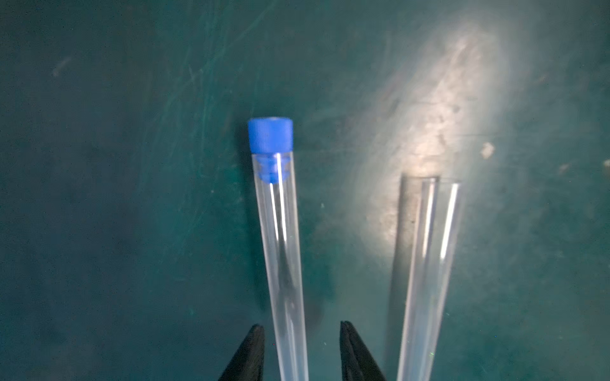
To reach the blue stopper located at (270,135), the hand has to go left.
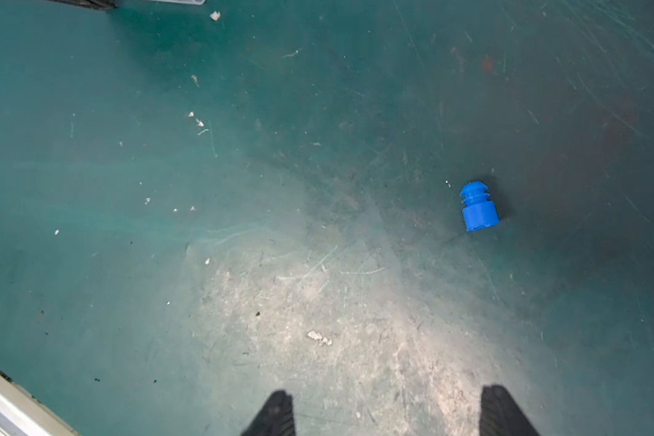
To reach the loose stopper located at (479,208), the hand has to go right.
